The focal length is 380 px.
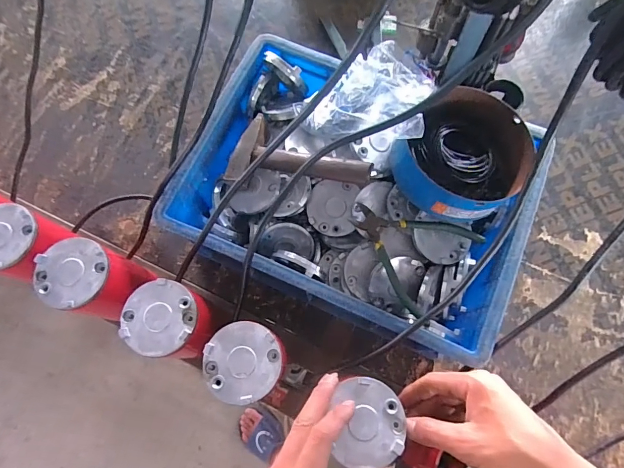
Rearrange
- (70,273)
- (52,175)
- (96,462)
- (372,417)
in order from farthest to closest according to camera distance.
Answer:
(96,462), (52,175), (70,273), (372,417)

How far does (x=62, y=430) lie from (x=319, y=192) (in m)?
1.31

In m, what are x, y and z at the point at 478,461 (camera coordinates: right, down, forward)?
(0.128, 0.176, 0.297)

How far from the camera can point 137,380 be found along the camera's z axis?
1.30 metres

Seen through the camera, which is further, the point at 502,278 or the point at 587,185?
the point at 587,185

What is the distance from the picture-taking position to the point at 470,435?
0.31 meters

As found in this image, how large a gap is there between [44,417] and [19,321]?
1.228 feet

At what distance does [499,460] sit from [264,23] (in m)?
0.73

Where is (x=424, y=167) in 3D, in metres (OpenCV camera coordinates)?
(0.128, -0.076, 0.439)

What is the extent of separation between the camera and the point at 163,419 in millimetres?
1273

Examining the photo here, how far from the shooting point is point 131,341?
0.38 m

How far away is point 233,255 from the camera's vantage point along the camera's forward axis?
0.43m

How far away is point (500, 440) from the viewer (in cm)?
29.2

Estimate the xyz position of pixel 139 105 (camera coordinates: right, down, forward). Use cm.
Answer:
(-30.4, -22.5, 66.7)

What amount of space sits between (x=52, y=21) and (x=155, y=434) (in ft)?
3.91

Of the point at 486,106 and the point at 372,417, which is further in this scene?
the point at 486,106

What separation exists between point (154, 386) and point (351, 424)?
1.18 meters

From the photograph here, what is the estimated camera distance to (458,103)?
0.45m

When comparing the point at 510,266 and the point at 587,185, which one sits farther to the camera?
the point at 587,185

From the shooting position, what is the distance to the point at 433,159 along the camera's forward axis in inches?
17.10

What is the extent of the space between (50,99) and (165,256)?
1.230ft

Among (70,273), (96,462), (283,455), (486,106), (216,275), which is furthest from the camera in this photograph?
(96,462)

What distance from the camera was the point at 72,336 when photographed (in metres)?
1.38
